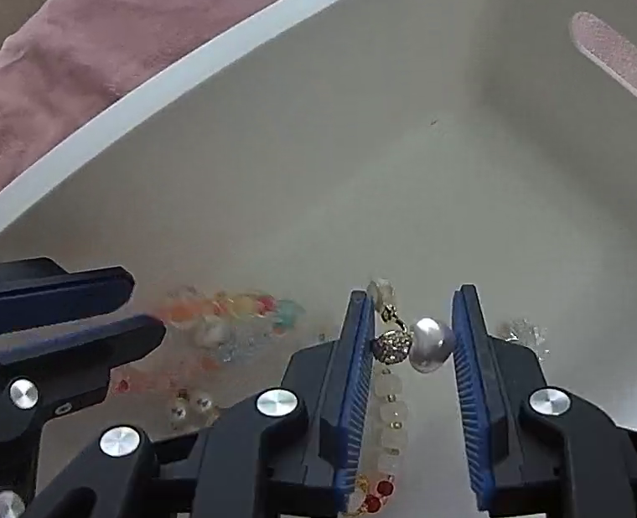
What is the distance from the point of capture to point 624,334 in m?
0.187

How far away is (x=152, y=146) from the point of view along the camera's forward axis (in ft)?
0.481

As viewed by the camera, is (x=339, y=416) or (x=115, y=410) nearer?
(x=339, y=416)

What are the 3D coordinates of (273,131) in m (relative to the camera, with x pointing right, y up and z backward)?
(-0.016, 0.044, -0.175)

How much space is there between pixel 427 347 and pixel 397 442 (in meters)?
0.087

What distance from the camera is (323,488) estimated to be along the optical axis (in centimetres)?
7.4

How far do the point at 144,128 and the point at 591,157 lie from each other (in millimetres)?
181

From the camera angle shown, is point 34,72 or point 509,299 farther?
point 34,72

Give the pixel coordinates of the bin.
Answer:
(264, 9)

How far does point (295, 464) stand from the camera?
0.255ft

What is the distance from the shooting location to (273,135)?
17.7 centimetres

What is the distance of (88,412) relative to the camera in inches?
8.20

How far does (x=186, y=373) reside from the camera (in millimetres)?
209

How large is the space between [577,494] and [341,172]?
18.3 centimetres

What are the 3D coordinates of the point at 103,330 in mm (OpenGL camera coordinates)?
(-58, -21, -130)

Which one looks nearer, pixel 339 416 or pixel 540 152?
pixel 339 416

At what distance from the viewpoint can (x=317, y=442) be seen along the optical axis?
8.2cm

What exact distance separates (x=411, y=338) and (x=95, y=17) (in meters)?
0.301
